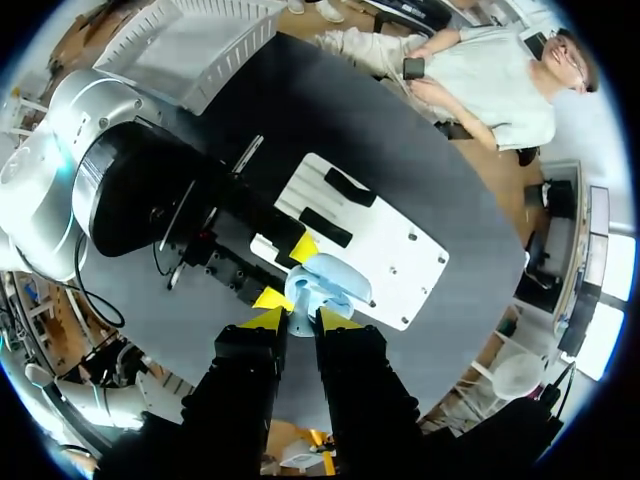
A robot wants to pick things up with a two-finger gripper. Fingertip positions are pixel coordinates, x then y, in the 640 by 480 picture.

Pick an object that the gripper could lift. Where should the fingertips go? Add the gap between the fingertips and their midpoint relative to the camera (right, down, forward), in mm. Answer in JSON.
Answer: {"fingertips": [[337, 202], [353, 176]], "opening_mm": 44, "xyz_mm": [50, -59, 277]}

